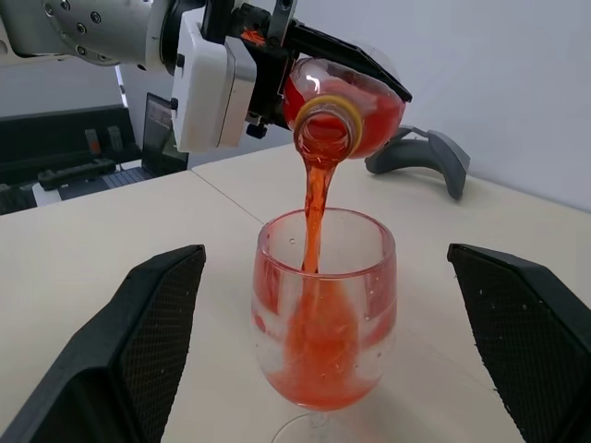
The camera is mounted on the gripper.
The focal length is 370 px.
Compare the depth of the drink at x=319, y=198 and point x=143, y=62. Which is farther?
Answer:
point x=143, y=62
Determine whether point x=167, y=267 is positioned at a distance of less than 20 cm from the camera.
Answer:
Yes.
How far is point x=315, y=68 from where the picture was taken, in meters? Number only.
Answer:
0.184
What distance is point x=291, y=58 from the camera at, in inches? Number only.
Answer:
7.7
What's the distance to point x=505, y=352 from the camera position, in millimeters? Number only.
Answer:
76
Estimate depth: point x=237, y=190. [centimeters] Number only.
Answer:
59.5
